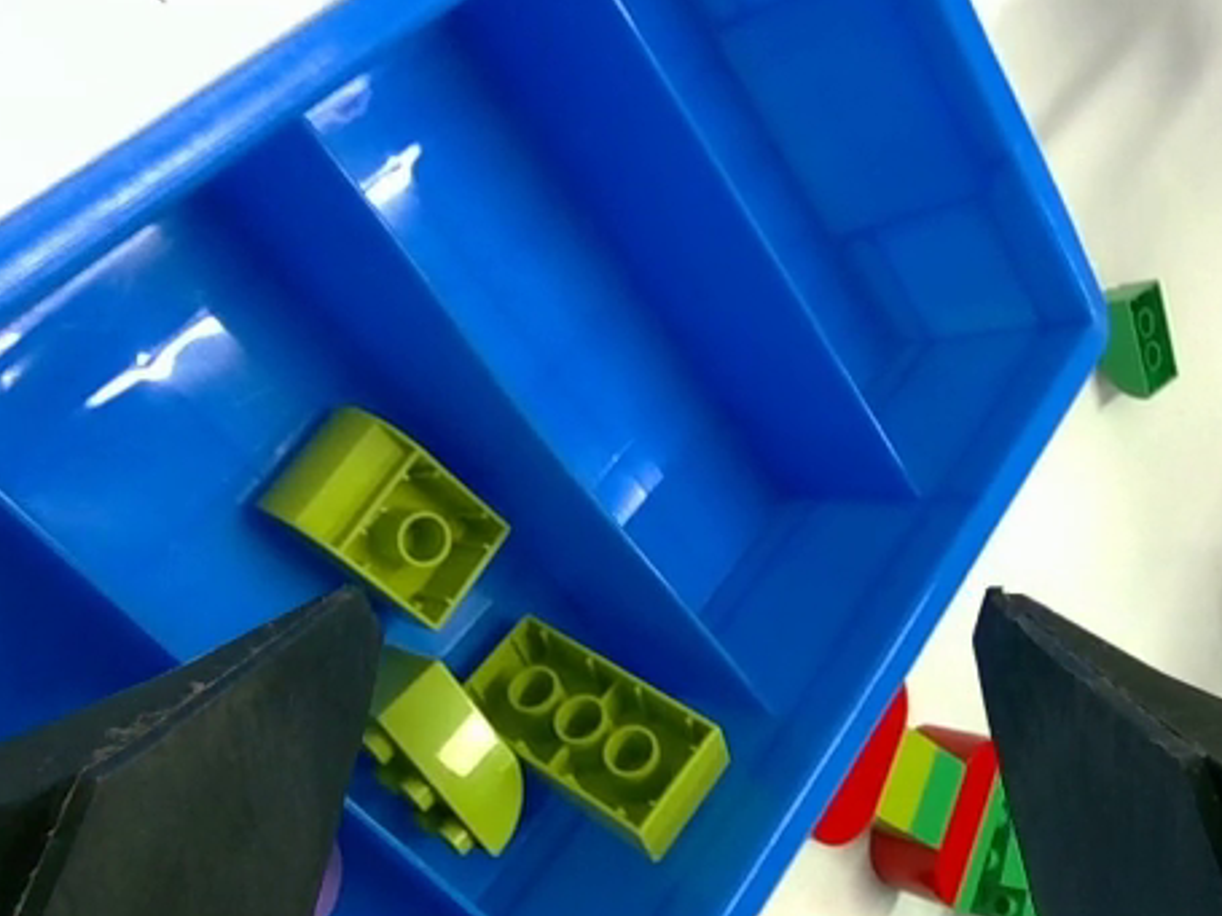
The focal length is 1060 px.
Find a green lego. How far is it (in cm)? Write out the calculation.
Location: (366, 495)
Endpoints: (302, 449), (477, 574)
Apparent size = sqrt((477 - 302)^2 + (574 - 449)^2) = 215 px
Actual size ≈ 5.0 cm
Distance = focal length * actual size / apparent size = 1060 * 5.0 / 215 = 24.7 cm
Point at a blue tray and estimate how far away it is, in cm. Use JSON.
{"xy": [651, 194], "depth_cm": 28.1}
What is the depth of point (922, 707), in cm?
40.7
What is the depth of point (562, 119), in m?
0.279
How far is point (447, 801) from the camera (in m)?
0.241
